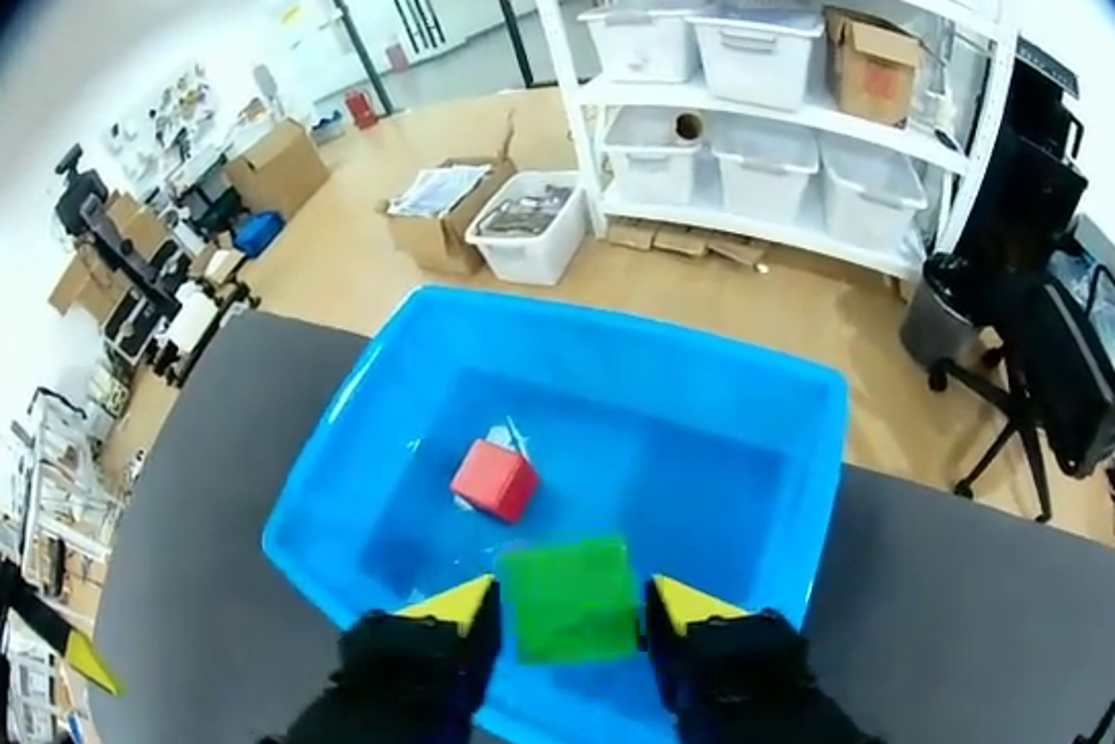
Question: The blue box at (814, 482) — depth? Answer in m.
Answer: The range from the camera to the blue box at (814, 482) is 0.13m.

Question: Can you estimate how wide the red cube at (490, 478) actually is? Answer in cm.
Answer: The real width of the red cube at (490, 478) is roughly 4cm.

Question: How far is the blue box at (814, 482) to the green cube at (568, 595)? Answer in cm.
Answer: The distance from the blue box at (814, 482) to the green cube at (568, 595) is 9cm.

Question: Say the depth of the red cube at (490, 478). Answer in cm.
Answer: The red cube at (490, 478) has a depth from the camera of 20cm.

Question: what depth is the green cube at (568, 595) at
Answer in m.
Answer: The green cube at (568, 595) has a depth from the camera of 0.10m.

